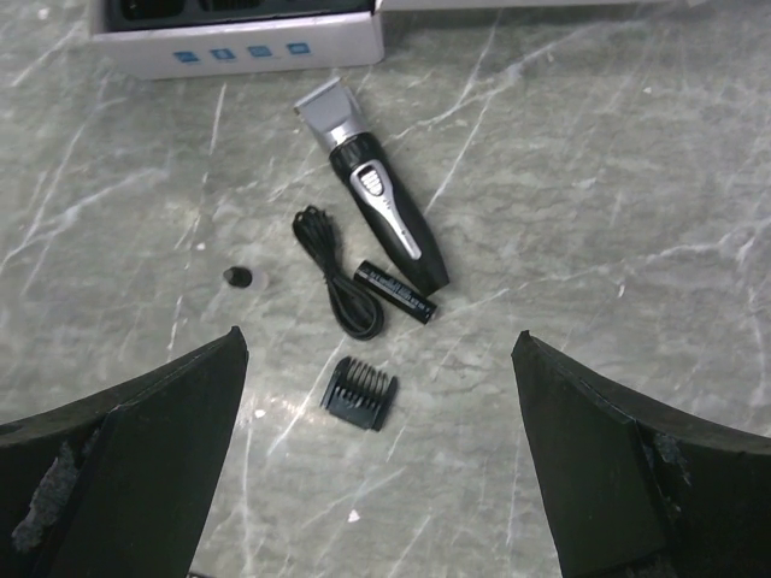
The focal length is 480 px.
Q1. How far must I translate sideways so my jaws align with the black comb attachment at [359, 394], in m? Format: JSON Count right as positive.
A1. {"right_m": -0.022}

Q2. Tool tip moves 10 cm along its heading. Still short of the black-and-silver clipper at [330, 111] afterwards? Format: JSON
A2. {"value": true}

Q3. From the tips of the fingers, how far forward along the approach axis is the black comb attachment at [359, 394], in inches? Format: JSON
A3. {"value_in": 3.3}

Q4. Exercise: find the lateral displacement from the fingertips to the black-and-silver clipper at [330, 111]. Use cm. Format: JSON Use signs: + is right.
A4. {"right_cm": -4.3}

